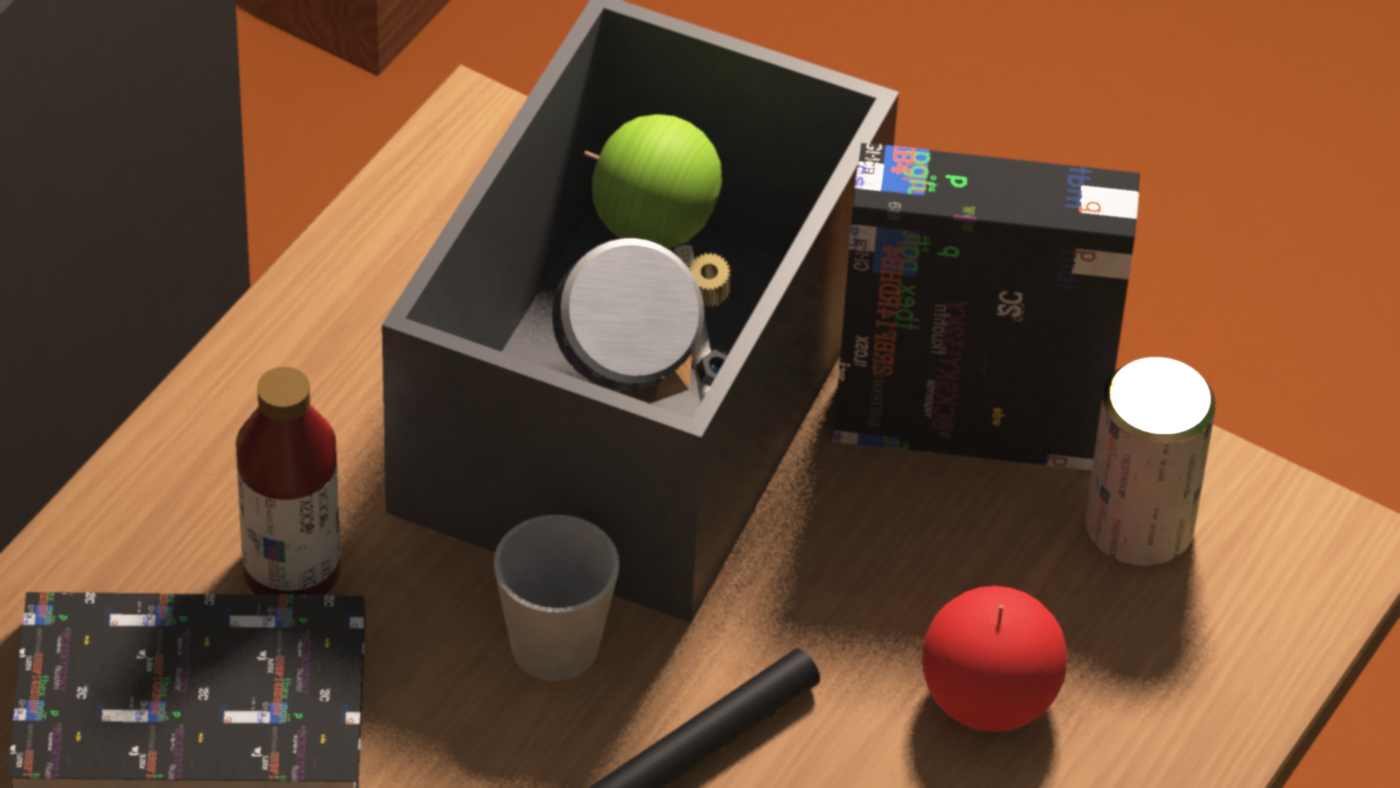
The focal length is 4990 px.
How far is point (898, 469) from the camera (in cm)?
302.9
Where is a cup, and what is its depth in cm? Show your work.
Pixel: (556, 593)
Edges: (528, 673), (568, 516)
Apparent span = sqrt((568 - 528)^2 + (673 - 516)^2) = 162 px
True span ≈ 9.5 cm
Distance = focal length * true span / apparent span = 4990 * 9.5 / 162 = 292.6 cm
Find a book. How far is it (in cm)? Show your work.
Pixel: (188, 691)
Edges: (16, 690), (362, 690)
Apparent span = 362 - 16 = 346 px
True span ≈ 19.8 cm
Distance = focal length * true span / apparent span = 4990 * 19.8 / 346 = 285.6 cm
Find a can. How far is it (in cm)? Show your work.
Pixel: (627, 314)
Edges: (571, 364), (685, 265)
Apparent span = sqrt((685 - 571)^2 + (364 - 265)^2) = 151 px
True span ≈ 8.8 cm
Distance = focal length * true span / apparent span = 4990 * 8.8 / 151 = 290.8 cm
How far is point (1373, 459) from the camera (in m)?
4.198
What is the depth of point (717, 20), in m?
4.513
